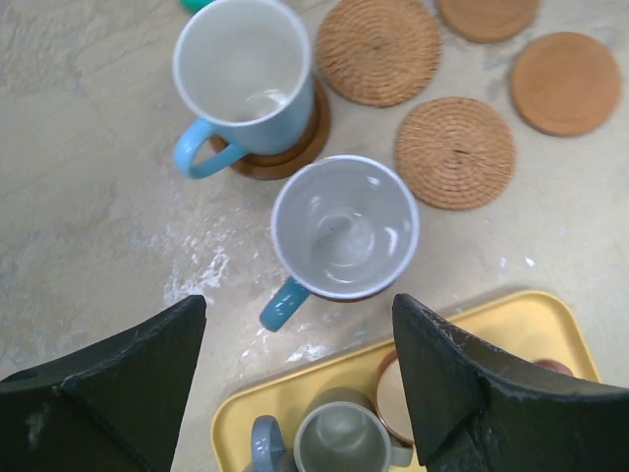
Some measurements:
The grey cup located at (344, 438) — left of the gripper or not? Return a boolean.
Answer:
false
Along the gripper's forward direction, how far do the fingertips have left to the grey cup located at (344, 438)?
Answer:
0.006 metres
How far away along the pointing direction is the coaster located at (295, 151) from the gripper fingertips?
Answer:
0.193 metres
Which direction and how far sideways to align the fingertips with the coaster located at (295, 151)?
Answer:
left by 0.011 metres
